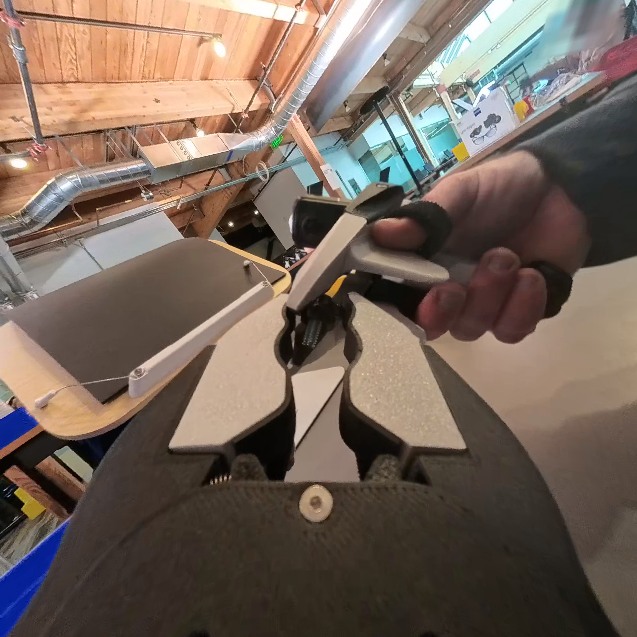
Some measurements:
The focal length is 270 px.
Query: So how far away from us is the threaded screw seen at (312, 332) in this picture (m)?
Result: 0.1 m
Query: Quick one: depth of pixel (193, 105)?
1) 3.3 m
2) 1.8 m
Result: 1
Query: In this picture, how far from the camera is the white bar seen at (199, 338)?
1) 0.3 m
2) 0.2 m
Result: 1
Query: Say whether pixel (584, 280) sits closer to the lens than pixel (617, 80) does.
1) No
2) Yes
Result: 2
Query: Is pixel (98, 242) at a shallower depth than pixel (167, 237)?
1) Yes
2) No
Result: 1
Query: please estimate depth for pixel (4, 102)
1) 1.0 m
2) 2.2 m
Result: 2
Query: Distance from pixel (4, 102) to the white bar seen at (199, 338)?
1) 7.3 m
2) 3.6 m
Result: 2
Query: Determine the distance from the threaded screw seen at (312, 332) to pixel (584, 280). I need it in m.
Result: 0.3 m
